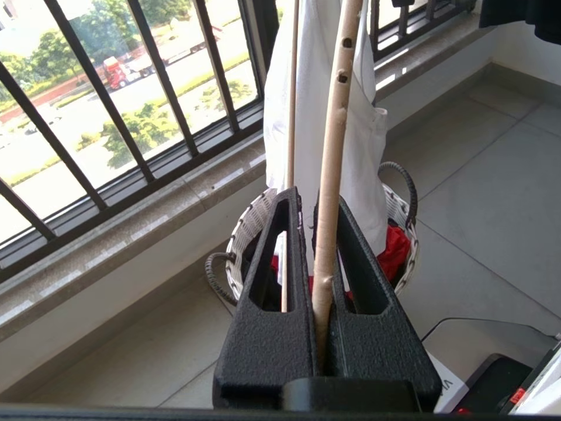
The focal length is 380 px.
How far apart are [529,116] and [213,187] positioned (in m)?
1.249

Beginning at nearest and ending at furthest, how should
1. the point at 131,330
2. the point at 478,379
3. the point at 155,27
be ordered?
the point at 478,379 < the point at 155,27 < the point at 131,330

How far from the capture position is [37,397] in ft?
3.304

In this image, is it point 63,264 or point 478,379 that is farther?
point 63,264

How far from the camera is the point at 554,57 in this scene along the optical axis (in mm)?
1393

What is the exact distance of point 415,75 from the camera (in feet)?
4.200

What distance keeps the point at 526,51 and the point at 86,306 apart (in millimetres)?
1751

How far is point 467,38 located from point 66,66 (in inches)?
50.52

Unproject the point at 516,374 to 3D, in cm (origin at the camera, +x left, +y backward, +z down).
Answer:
(-40.8, -65.5, 28.4)

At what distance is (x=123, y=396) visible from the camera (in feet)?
3.201

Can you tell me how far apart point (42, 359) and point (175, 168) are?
23.79 inches

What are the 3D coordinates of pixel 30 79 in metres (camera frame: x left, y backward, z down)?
(0.519, -0.776, -0.273)

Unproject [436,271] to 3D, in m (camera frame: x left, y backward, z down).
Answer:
(-0.448, -1.093, 0.175)

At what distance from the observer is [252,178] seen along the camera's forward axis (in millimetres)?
1060

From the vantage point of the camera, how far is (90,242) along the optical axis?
942 mm

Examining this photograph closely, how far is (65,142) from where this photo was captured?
0.875m

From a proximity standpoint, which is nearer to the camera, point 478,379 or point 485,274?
point 478,379

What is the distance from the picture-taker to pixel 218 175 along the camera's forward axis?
104.5 cm

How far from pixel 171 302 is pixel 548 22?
44.83 inches

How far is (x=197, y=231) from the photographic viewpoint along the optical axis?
104.7cm

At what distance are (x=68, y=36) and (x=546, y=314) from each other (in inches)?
50.47

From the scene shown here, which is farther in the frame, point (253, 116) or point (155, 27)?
point (253, 116)

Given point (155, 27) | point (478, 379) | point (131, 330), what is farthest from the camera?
point (131, 330)
